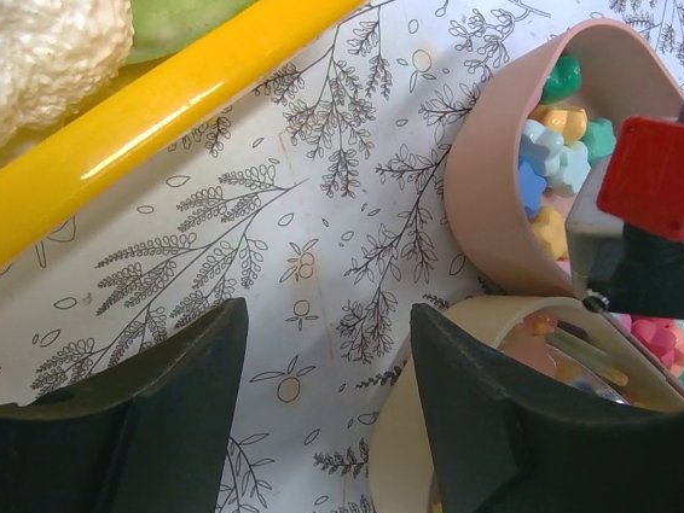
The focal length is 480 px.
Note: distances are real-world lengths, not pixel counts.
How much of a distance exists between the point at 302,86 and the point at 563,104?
0.114m

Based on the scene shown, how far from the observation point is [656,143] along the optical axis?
80 millimetres

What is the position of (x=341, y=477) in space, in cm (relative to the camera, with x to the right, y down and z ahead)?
(0.0, 7.8, 16.7)

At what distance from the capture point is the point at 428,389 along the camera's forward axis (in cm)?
12.3

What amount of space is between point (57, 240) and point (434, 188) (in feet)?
0.432

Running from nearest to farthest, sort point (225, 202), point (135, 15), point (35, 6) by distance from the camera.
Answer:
point (35, 6) < point (135, 15) < point (225, 202)

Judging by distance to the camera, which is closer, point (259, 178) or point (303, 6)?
point (303, 6)

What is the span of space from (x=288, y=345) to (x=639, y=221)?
0.109m

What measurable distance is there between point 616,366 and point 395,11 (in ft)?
0.533

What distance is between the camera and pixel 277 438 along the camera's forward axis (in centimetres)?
15.7

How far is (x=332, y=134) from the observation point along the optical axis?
0.554 ft

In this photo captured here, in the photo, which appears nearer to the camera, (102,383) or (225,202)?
(102,383)

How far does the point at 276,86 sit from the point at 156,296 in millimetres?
80

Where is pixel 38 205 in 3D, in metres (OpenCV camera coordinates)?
(-0.049, -0.008, 0.075)

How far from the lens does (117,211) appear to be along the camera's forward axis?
0.450ft

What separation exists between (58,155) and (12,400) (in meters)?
0.085

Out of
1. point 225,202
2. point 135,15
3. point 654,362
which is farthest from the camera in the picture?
point 654,362

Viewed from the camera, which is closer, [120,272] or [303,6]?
[303,6]

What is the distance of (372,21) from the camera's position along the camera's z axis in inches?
6.99

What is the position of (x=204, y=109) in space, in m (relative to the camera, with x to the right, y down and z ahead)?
(-0.026, -0.028, 0.089)

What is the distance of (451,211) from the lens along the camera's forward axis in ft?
0.597

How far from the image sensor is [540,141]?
0.595 feet

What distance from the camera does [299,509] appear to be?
0.160 meters
